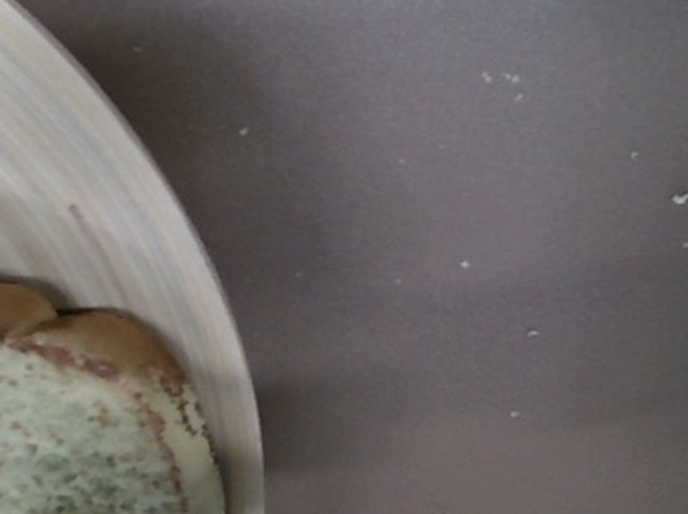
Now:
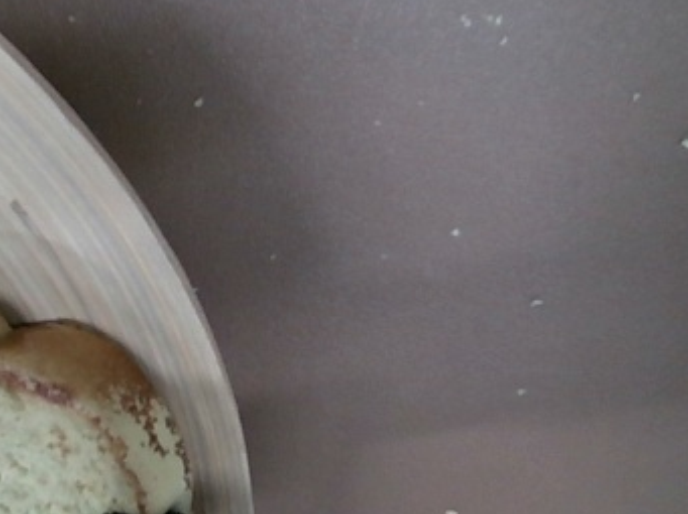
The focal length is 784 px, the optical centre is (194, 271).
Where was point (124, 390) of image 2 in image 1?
[161, 372]
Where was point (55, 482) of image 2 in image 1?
[88, 455]
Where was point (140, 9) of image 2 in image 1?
[198, 45]
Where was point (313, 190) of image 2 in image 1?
[339, 216]
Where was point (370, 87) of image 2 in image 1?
[397, 129]
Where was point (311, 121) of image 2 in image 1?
[342, 155]
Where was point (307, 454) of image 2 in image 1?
[315, 457]
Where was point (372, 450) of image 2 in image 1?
[374, 457]
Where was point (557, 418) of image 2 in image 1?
[546, 440]
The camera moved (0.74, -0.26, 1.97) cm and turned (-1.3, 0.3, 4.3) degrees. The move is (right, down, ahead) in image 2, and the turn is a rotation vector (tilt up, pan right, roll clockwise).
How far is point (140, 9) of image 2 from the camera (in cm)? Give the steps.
In image 1: (198, 45)
Lens distortion: small
With the camera's turn undone = (198, 45) rotated by (1.3, -0.3, -4.3) degrees = (176, 26)
Parallax in x = 176 − 140 = 36 px
Pixels from centre = 176 − 194 = -18 px
Depth = (focal length × move right − pixels from centre × move ahead) ÷ parallax = (784 × 0.74 − (-18) × 1.97) ÷ 36 = (580.16 − (-35.46)) ÷ 36 = 615.62 ÷ 36 = 17.1 cm
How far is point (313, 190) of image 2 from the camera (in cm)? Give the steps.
In image 1: (339, 216)
Lens distortion: small
With the camera's turn undone = (339, 216) rotated by (1.3, -0.3, -4.3) degrees = (330, 188)
Parallax in x = 330 − 313 = 17 px
Pixels from centre = 330 − 194 = 136 px
Depth = (focal length × move right − pixels from centre × move ahead) ÷ parallax = (784 × 0.74 − 136 × 1.97) ÷ 17 = (580.16 − 267.92) ÷ 17 = 312.24 ÷ 17 = 18.4 cm
